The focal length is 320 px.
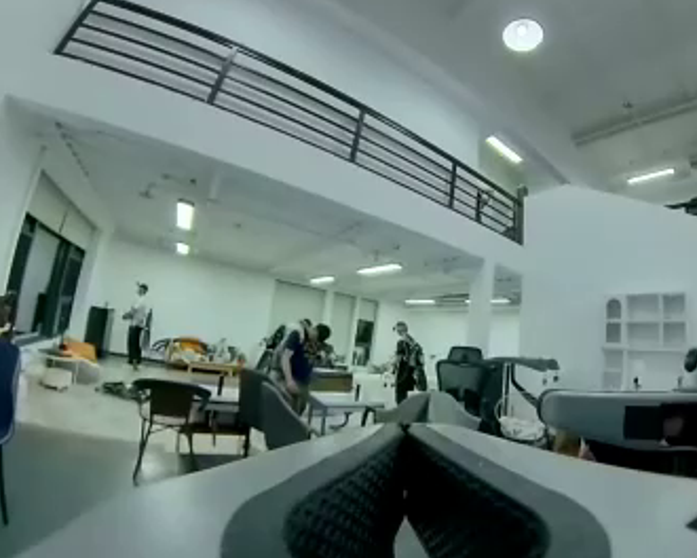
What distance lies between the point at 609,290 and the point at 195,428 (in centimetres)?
485.6

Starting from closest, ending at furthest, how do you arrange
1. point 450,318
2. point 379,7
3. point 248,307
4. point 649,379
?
point 649,379 → point 379,7 → point 450,318 → point 248,307

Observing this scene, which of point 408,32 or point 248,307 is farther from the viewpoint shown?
point 248,307

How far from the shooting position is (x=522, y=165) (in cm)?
658.5

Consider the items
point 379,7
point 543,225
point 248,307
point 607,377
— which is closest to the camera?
point 607,377

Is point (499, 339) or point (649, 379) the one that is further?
point (499, 339)

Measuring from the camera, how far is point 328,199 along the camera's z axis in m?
3.168

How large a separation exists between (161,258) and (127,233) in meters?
0.878

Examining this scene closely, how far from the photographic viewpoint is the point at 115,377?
4975 millimetres

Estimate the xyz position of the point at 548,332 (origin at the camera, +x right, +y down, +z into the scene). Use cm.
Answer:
(278.0, 79.2, 392.3)

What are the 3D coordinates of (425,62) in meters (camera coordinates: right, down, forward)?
(1.039, -3.173, 3.996)

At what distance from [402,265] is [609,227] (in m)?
3.306

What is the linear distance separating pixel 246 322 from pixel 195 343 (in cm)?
122.1

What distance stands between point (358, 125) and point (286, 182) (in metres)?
1.273

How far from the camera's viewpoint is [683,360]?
2281 millimetres

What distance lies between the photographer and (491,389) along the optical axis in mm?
2851

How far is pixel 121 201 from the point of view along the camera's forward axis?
4.879 m

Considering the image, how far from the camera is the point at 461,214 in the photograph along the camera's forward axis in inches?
158.86

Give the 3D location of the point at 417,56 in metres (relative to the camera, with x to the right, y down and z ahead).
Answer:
(0.898, -3.218, 3.928)

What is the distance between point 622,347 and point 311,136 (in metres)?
4.398

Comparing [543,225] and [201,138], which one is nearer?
[201,138]

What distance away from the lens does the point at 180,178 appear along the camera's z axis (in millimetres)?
3744

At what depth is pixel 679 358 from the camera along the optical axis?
2.328m
